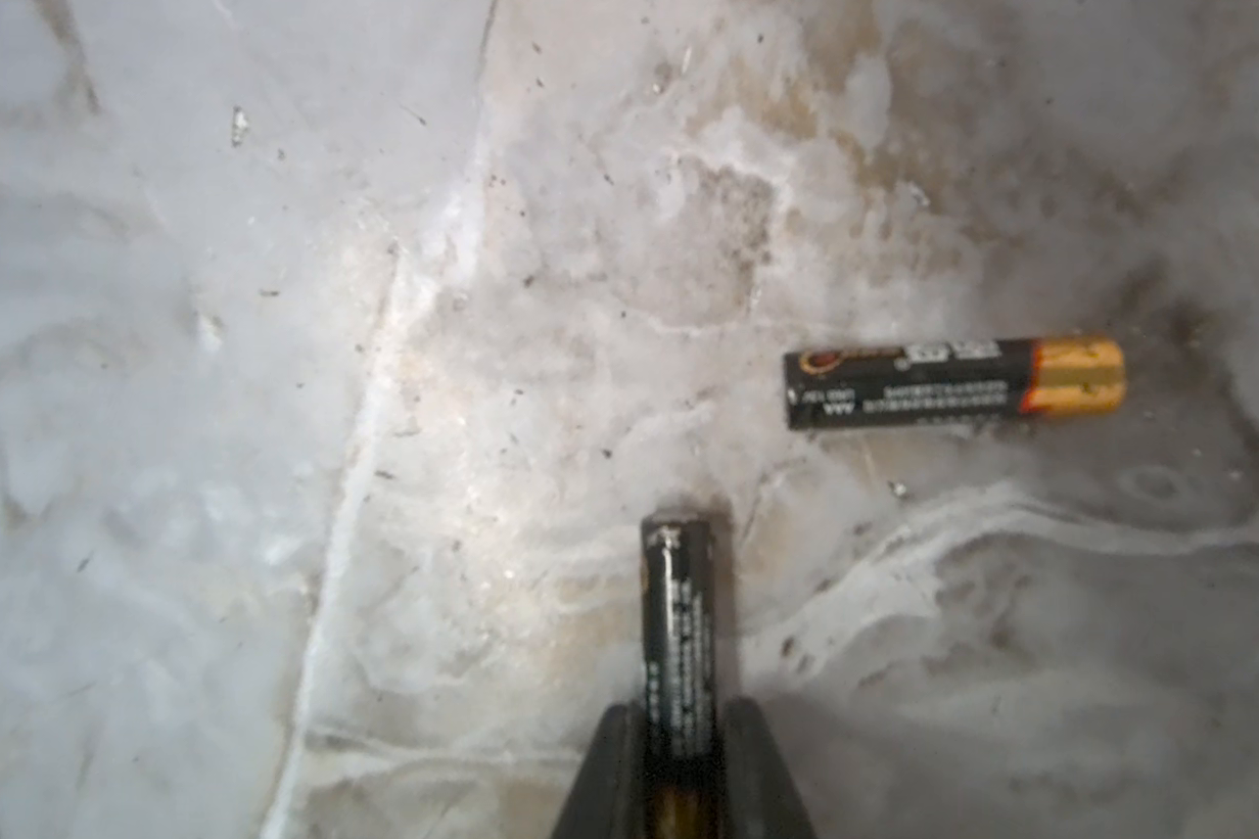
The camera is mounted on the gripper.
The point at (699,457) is 0cm above the table.
